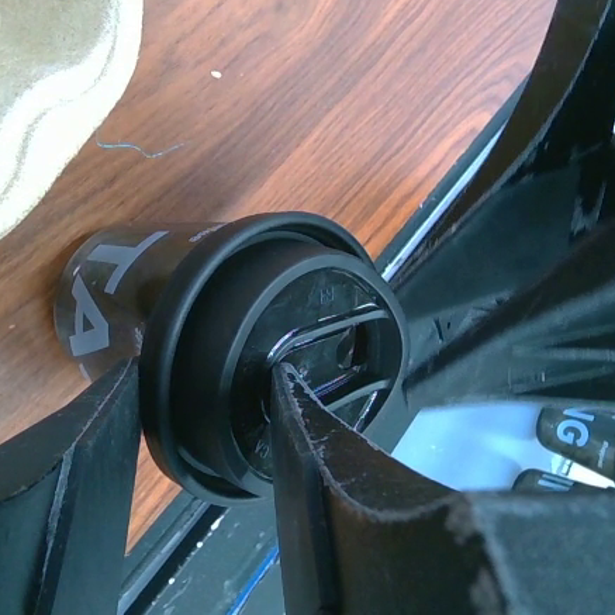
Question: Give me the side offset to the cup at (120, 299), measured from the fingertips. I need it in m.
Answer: Left 0.026m

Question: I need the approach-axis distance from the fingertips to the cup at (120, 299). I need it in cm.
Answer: 2.6cm

